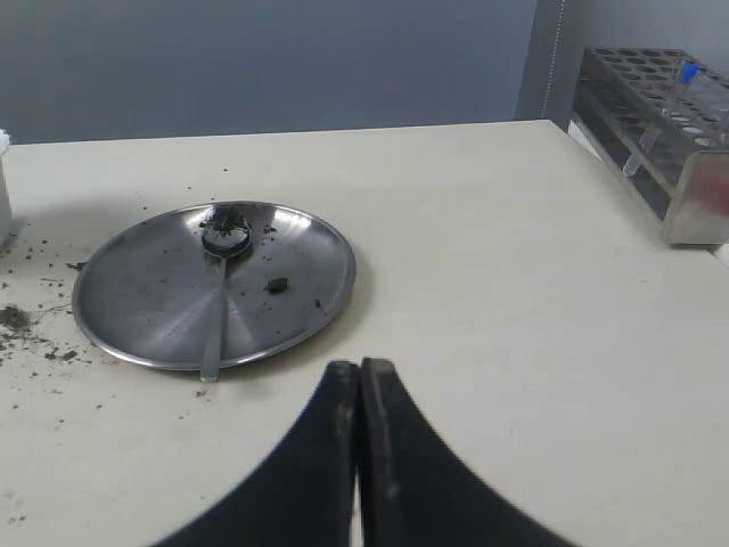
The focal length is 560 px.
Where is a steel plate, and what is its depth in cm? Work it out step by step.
Pixel: (124, 298)
Edges: (89, 338), (340, 232)
Size in pixels = √((340 - 89)² + (338 - 232)²) = 272 px
Actual size ≈ 19.9 cm
Distance = focal length · actual size / size in pixels = 560 · 19.9 / 272 = 41.0 cm
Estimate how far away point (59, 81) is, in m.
0.820
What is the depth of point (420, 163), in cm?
61.9
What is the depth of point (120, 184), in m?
0.574
